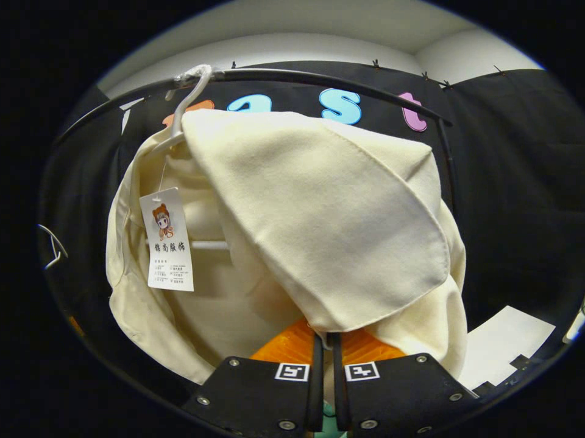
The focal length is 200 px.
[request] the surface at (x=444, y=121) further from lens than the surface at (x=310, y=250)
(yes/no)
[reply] Yes
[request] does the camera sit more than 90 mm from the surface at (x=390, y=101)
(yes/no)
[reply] Yes
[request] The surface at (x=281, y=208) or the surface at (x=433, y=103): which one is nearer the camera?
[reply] The surface at (x=281, y=208)
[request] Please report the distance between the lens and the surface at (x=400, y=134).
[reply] 757 mm
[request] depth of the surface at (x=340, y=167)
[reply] 90 mm
